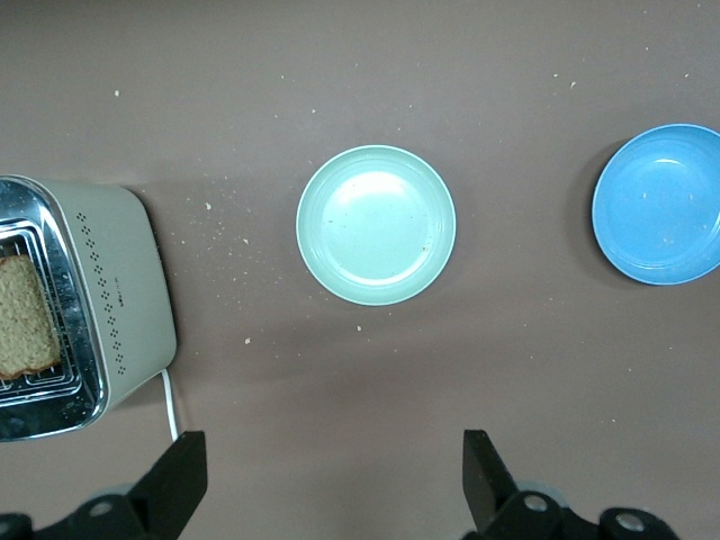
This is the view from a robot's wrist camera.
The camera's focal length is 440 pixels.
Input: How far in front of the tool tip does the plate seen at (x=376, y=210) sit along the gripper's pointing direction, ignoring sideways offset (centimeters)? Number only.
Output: 40.1
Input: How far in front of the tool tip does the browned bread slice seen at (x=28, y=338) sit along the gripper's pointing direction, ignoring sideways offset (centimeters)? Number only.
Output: 23.8
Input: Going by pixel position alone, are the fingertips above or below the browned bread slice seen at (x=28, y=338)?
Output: below
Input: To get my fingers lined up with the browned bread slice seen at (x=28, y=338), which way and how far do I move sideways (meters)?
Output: left 0.303
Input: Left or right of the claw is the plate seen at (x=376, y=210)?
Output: right
